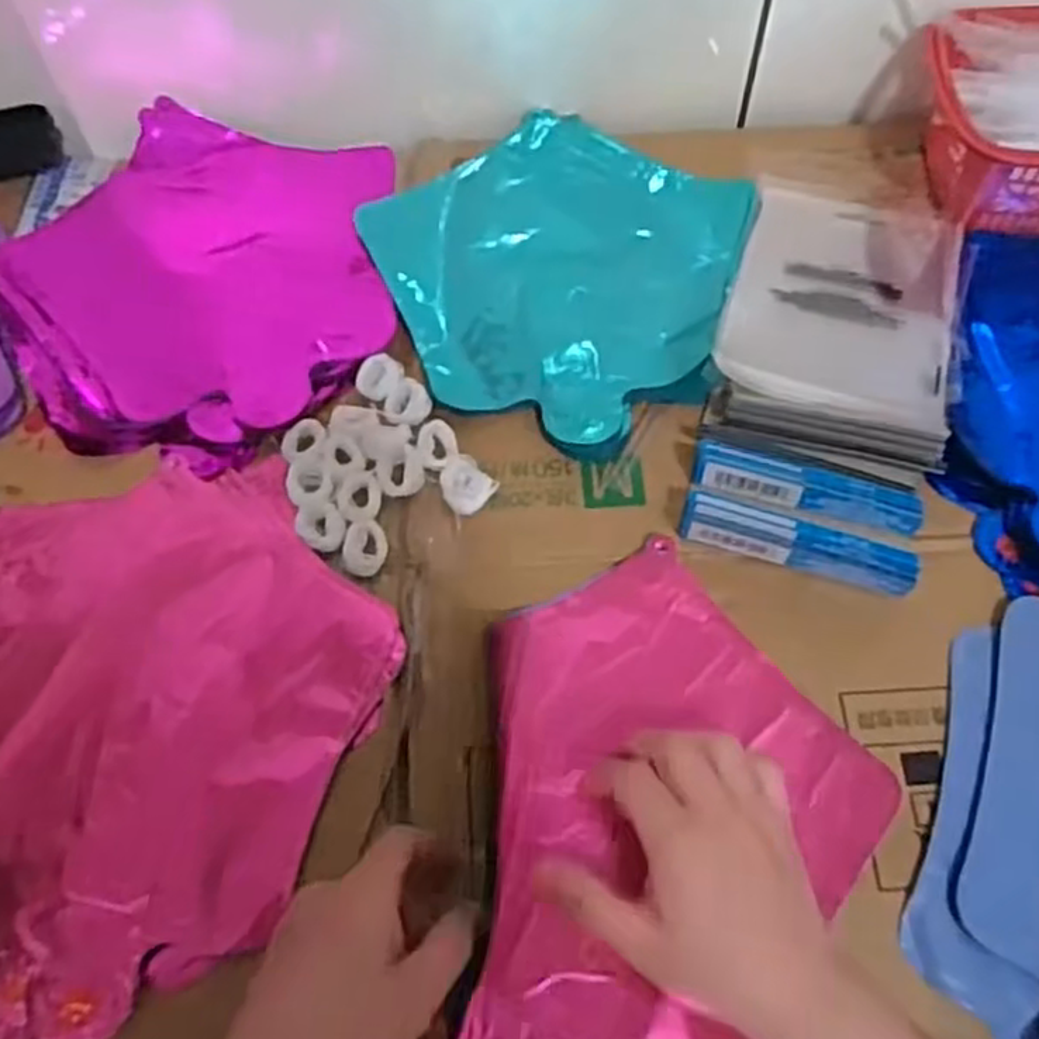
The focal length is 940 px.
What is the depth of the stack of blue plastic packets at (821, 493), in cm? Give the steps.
Opposite edges: (694, 457), (924, 519)
True size ≈ 12.1 cm
Size in pixels = √((924 - 694)² + (519 - 457)²) = 238 px
Depth = focal length × true size / size in pixels = 940 × 12.1 / 238 = 47.8 cm
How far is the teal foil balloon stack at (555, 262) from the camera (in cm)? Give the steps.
Opposite edges: (359, 207), (716, 338)
True size ≈ 22.9 cm
Size in pixels = √((716 - 359)² + (338 - 207)²) = 380 px
Depth = focal length × true size / size in pixels = 940 × 22.9 / 380 = 56.6 cm
